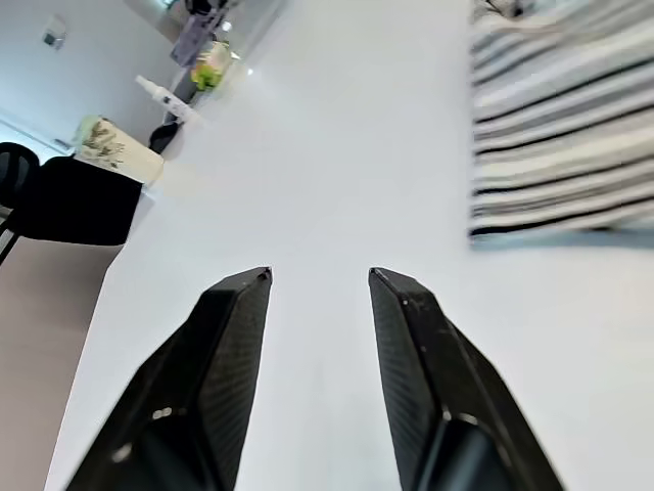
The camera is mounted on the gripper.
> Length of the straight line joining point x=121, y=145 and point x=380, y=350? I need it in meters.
0.662 m.
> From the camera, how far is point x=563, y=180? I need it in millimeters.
113 mm.
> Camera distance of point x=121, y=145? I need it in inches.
22.3 in.
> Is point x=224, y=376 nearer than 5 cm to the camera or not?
No.
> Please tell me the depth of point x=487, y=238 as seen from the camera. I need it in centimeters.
12.3 cm.
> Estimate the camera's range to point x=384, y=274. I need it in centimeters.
8.9 cm.
